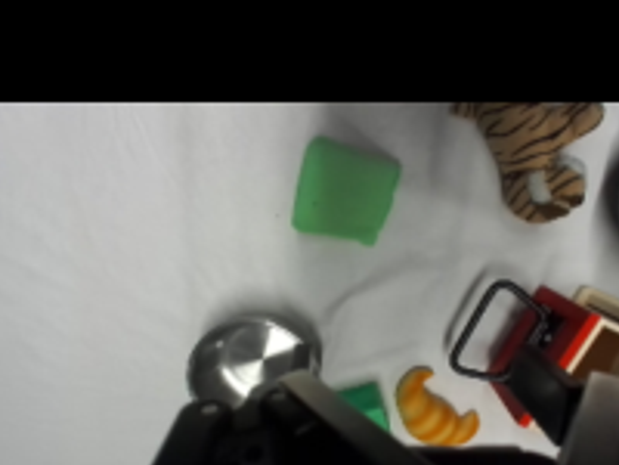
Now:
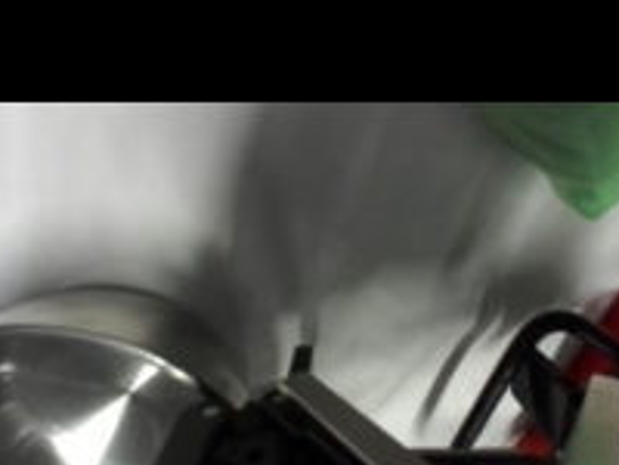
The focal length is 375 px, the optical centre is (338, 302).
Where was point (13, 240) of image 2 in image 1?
[182, 316]
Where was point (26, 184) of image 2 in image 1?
[182, 297]
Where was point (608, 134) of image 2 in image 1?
[353, 218]
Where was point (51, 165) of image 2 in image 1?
[188, 288]
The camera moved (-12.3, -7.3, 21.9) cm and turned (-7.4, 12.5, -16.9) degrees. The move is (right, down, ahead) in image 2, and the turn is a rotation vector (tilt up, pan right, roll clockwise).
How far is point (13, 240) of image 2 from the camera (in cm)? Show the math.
Same point in image 1: (182, 316)
Lens distortion: small
Without the rotation = (182, 316) rotated by (7.4, -12.5, 16.9) degrees = (84, 201)
Disparity in x = 84 - 13 = 71 px
Pixels from centre = 84 - 338 = -254 px
Depth = (focal length × move right - pixels from centre × move ahead) / disparity = (375 × (-12.3) - (-254) × 21.9) / 71 = (-4612.5 - (-5562.6)) / 71 = 950.1 / 71 = 13.4 cm
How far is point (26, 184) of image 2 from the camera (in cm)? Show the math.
Same point in image 1: (182, 297)
Lens distortion: small
Without the rotation = (182, 297) rotated by (7.4, -12.5, 16.9) degrees = (89, 180)
Disparity in x = 89 - 26 = 63 px
Pixels from centre = 89 - 338 = -249 px
Depth = (focal length × move right - pixels from centre × move ahead) / disparity = (375 × (-12.3) - (-249) × 21.9) / 63 = (-4612.5 - (-5453.1)) / 63 = 840.6 / 63 = 13.3 cm
